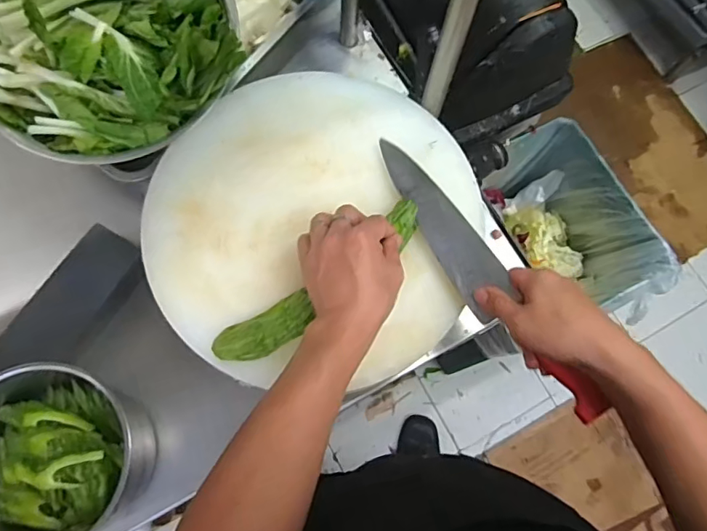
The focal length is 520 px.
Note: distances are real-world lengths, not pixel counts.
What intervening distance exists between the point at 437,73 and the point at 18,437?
1.899ft

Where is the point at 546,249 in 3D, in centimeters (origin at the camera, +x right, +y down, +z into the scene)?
(41.6, -3.5, 111.8)

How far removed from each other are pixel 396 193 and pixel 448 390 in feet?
3.324

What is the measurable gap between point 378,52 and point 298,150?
0.860 feet

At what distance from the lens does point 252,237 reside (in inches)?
21.65

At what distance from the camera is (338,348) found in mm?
424

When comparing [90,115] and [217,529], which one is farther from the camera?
[90,115]

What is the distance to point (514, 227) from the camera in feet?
3.568

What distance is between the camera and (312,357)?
42.5cm

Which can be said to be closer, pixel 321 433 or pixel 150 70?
pixel 321 433

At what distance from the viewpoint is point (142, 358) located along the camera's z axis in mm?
619

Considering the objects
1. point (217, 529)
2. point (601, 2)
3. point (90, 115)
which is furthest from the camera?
point (601, 2)

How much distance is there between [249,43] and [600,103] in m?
1.452

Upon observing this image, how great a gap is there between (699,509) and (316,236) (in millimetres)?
366

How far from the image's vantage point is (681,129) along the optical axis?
1.709 m

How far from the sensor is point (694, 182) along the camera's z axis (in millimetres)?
1675

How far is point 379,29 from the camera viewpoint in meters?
0.937

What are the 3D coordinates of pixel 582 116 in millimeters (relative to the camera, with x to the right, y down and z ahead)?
(782, -510, 1766)

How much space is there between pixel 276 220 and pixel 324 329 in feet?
0.545

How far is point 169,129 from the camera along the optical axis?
0.578m

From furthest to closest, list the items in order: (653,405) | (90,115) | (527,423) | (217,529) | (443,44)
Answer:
(527,423)
(90,115)
(443,44)
(653,405)
(217,529)

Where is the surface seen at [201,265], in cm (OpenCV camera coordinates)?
(-15.6, 0.0, 53.1)

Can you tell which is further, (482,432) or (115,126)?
(482,432)
